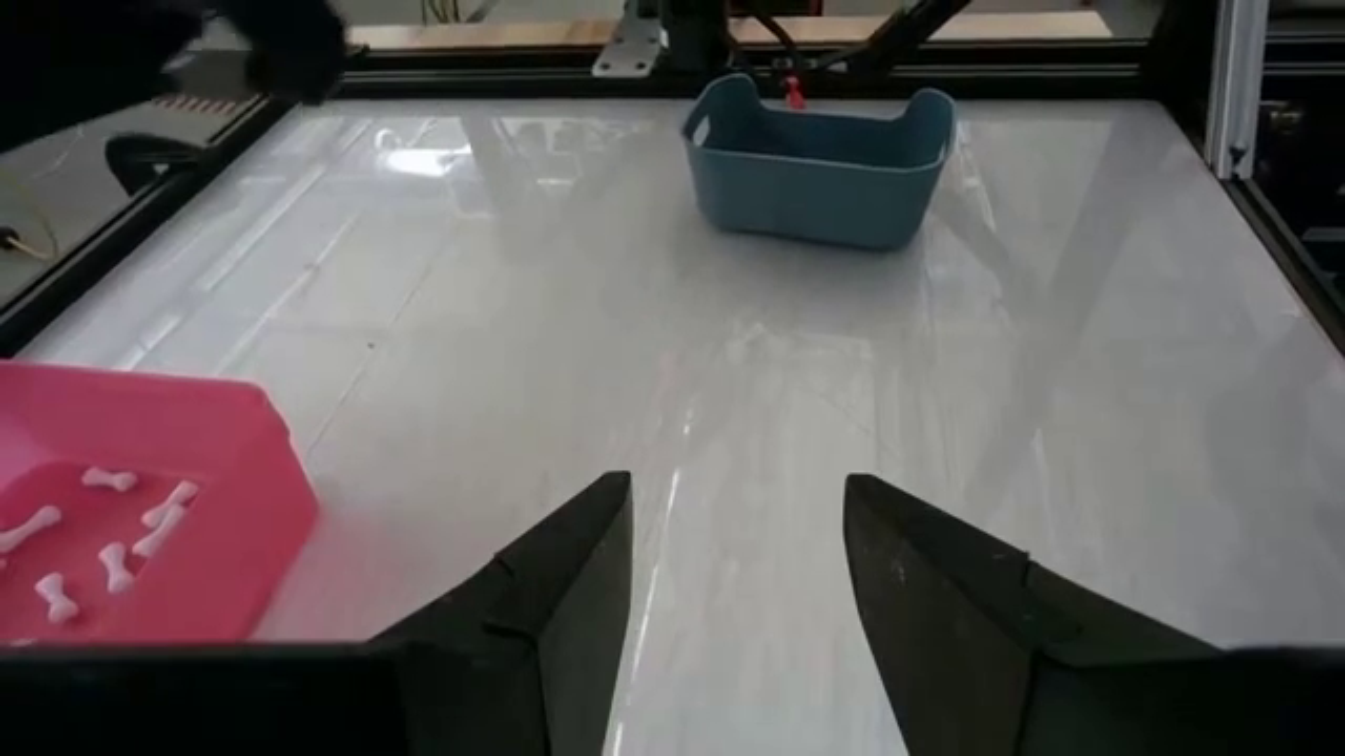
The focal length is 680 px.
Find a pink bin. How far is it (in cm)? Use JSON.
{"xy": [175, 429], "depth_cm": 29.7}
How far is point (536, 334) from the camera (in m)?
0.379
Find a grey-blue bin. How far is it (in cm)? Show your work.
Pixel: (814, 177)
Endpoints: (688, 152), (939, 171)
Apparent size = √((939 - 688)² + (171 - 152)²) = 252 px
Real size ≈ 13.8 cm
Distance from the camera = focal length × real size / apparent size = 680 × 13.8 / 252 = 37.2 cm
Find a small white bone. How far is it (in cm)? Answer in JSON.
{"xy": [45, 517], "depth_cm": 30.6}
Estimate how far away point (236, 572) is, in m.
0.257
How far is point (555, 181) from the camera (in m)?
0.486
